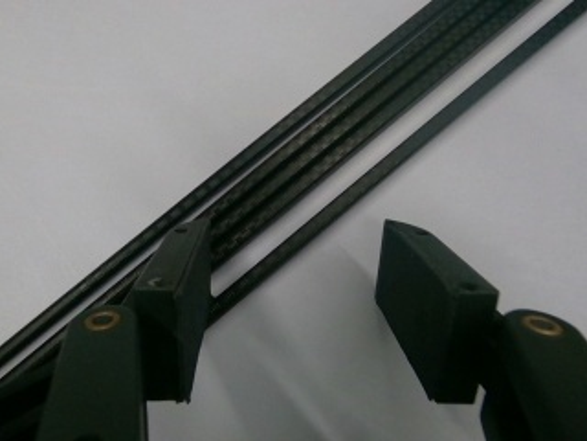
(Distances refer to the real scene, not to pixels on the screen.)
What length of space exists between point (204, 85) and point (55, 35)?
6.5cm

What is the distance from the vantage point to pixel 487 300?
0.068 metres

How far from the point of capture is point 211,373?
0.103 metres

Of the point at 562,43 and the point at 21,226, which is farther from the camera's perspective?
the point at 562,43

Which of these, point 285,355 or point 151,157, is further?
point 151,157

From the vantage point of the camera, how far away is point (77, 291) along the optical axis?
0.341 ft

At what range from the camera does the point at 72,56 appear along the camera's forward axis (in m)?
0.142

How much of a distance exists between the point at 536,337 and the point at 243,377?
0.068 m

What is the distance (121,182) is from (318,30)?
0.093m

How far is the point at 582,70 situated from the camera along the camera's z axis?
15.0 cm

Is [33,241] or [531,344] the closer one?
[531,344]

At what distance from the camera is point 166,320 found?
0.064 meters

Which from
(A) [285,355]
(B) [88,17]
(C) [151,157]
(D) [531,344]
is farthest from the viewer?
(B) [88,17]

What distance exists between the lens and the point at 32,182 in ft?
0.397

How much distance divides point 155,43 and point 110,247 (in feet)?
0.269

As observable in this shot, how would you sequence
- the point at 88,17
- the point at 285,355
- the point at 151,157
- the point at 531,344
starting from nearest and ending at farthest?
the point at 531,344 → the point at 285,355 → the point at 151,157 → the point at 88,17

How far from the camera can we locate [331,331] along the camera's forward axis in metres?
0.109

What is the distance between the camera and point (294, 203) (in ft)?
0.398

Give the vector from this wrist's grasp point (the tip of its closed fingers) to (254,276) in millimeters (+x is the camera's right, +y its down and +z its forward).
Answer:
(-9, 7, 0)

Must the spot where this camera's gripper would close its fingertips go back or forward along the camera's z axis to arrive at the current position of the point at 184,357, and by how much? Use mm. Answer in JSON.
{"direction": "back", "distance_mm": 46}

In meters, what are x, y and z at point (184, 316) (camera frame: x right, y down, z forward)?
(-0.019, 0.017, 0.067)

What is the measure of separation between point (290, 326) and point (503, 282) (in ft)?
0.201

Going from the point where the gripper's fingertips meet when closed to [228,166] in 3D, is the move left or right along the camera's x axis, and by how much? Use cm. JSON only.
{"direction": "left", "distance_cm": 1.8}

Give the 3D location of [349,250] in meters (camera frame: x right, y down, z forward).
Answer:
(0.016, 0.009, 0.119)

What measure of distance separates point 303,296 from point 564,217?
82mm

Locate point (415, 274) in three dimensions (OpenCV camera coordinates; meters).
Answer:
(0.024, 0.011, 0.081)

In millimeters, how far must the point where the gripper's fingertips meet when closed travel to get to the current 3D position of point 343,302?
21
